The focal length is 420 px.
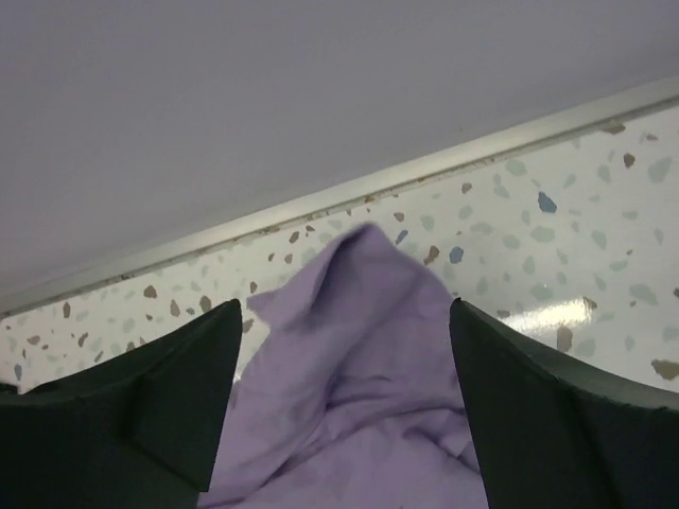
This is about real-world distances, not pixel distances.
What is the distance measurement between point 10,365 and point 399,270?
0.542m

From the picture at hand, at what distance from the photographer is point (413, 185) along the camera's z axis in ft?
1.330

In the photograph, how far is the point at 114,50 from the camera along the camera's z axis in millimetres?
220

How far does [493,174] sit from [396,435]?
247 millimetres

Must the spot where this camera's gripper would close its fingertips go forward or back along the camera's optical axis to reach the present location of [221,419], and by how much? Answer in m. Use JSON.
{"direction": "back", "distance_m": 0.023}

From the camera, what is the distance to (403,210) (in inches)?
15.84

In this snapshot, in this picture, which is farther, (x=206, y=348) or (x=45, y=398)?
(x=206, y=348)

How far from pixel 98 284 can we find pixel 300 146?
326 millimetres

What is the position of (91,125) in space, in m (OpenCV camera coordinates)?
(-0.170, -0.090, 0.274)

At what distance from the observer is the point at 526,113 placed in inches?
14.81

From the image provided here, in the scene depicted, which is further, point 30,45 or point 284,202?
point 284,202

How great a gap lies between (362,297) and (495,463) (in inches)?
7.15

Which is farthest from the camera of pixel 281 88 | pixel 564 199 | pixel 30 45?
pixel 564 199

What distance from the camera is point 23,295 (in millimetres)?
539

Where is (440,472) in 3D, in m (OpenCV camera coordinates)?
(0.074, 0.169, 0.331)

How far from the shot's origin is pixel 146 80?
0.245m

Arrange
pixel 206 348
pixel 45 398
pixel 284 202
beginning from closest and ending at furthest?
pixel 45 398 → pixel 206 348 → pixel 284 202

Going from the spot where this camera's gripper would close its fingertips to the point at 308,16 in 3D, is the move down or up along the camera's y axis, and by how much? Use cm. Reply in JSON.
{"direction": "up", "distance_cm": 15.2}

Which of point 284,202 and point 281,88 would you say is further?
point 284,202

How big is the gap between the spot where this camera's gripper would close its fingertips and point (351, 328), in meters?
0.152

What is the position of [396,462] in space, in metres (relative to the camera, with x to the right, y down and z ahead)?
(0.040, 0.167, 0.344)

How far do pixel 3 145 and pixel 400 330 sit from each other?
305mm

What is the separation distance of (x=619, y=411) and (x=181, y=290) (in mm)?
464

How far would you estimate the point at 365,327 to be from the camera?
1.006ft

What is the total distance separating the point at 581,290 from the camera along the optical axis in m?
0.345

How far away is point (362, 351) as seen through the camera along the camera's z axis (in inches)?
14.01

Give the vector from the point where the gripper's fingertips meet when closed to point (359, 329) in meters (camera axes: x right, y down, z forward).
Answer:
(0.009, 0.031, 0.153)
